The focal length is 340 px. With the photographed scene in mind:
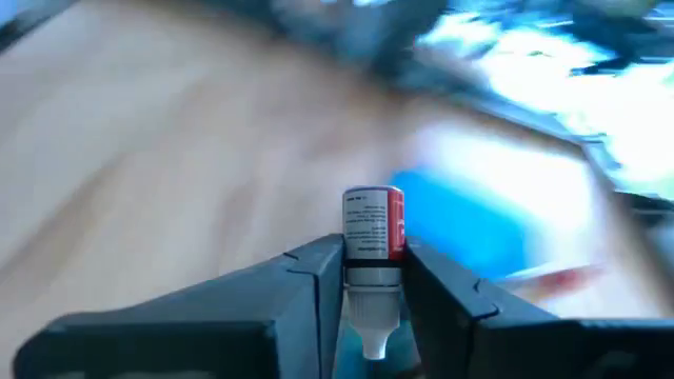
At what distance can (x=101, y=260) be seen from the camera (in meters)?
0.205

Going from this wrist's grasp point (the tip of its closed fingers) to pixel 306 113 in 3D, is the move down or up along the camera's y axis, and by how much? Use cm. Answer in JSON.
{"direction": "up", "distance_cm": 9.6}

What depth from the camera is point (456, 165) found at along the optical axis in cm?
37.9

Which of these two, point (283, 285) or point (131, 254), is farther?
point (131, 254)

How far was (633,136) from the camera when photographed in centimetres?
55.3

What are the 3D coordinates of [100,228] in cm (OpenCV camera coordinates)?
(-15.5, 2.5, 21.5)

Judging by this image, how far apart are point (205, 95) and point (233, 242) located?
15.0 cm

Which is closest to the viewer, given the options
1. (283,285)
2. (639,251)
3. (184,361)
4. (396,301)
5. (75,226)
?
(184,361)

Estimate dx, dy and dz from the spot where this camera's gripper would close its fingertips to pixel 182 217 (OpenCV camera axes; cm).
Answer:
(-12.3, 0.0, 12.9)

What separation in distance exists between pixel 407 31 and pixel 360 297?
16.25 inches

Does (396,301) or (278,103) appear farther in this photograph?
(278,103)

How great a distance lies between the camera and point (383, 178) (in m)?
0.328

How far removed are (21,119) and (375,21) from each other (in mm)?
362

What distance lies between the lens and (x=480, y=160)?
399 mm

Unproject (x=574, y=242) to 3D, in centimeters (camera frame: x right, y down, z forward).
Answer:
(25.3, 5.8, 37.3)

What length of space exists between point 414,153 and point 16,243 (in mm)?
322

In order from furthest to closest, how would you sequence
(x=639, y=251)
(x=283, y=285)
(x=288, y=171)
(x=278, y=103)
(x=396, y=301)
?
1. (x=639, y=251)
2. (x=278, y=103)
3. (x=288, y=171)
4. (x=396, y=301)
5. (x=283, y=285)

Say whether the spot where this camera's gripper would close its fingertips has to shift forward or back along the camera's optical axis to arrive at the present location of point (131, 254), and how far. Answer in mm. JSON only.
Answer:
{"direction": "forward", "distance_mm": 104}

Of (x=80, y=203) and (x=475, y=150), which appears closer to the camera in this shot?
(x=80, y=203)

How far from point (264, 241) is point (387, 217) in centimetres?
16.9

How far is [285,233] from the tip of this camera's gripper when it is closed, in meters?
0.160

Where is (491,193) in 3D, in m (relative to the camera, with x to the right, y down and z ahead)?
(0.161, 0.003, 0.372)

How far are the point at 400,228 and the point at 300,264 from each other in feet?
0.118

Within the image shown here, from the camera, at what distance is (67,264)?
0.198 metres

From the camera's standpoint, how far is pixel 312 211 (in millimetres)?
279

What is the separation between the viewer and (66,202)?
0.217 m

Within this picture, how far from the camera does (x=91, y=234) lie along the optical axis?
212 mm
